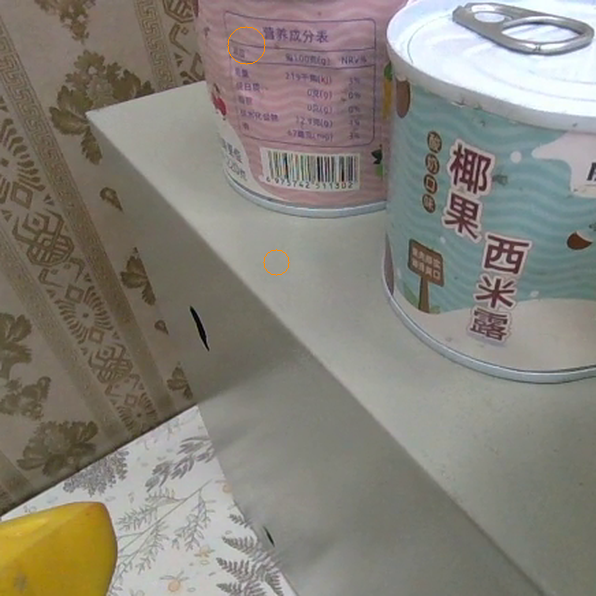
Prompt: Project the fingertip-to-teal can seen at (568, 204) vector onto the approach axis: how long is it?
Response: 2.2 centimeters

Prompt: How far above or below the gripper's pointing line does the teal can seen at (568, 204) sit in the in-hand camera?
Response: Up 5.1 centimeters

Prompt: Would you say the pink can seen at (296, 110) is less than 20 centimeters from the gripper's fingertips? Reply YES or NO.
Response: YES

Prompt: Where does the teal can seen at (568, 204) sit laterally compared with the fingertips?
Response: Right 3.2 centimeters

